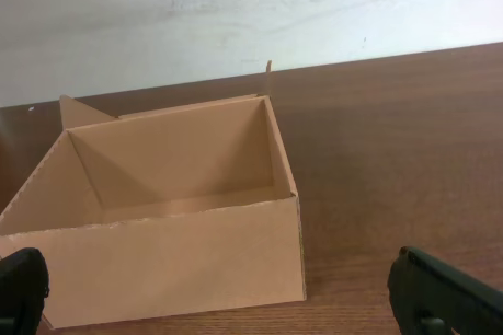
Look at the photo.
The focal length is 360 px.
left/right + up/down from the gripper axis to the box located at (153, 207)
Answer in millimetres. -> left by 74, down by 155
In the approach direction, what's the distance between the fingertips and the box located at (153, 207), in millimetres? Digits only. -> 231
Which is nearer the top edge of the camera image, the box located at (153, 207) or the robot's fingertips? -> the box located at (153, 207)
